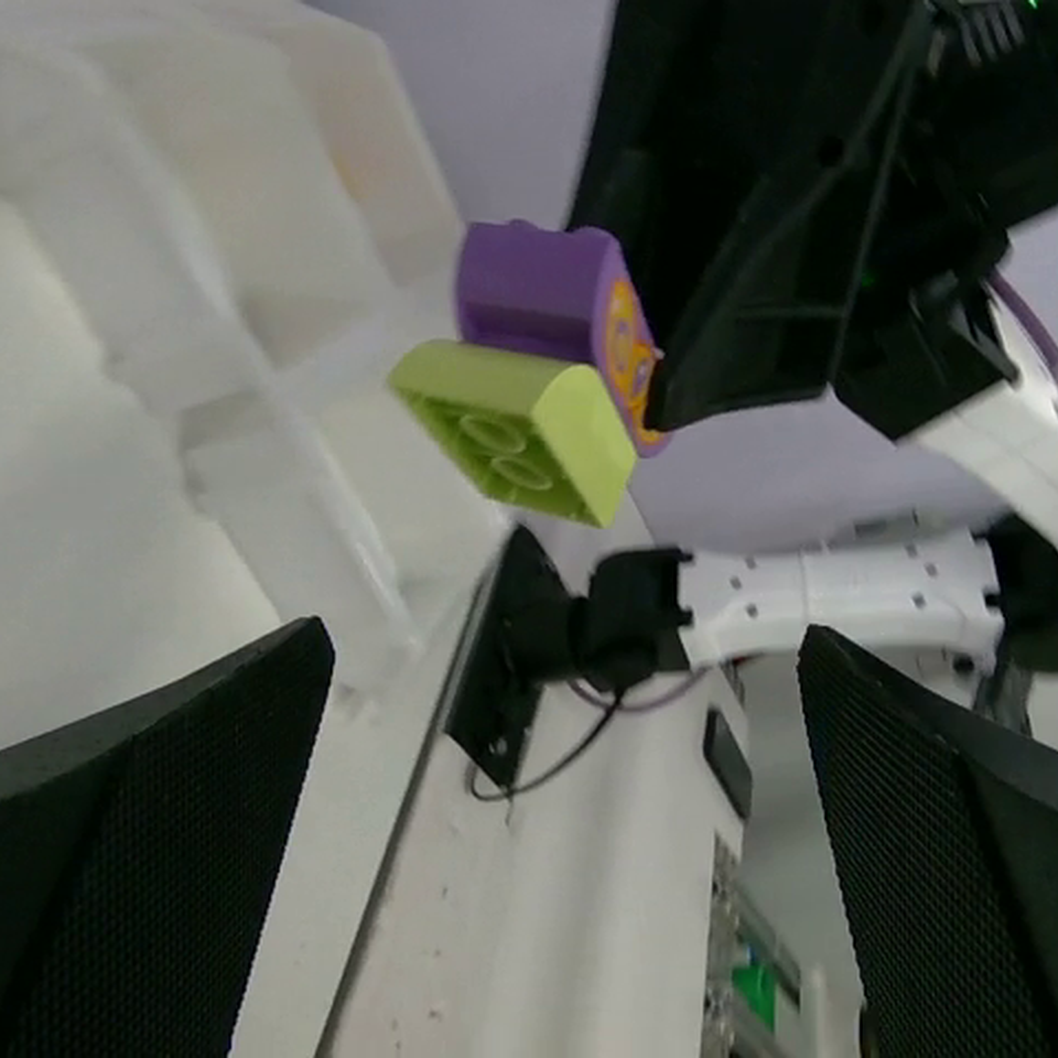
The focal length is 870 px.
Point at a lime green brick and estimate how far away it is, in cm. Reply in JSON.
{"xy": [532, 428], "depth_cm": 15.2}
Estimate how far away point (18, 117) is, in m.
0.336
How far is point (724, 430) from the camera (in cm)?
84.4
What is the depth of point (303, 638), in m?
0.139
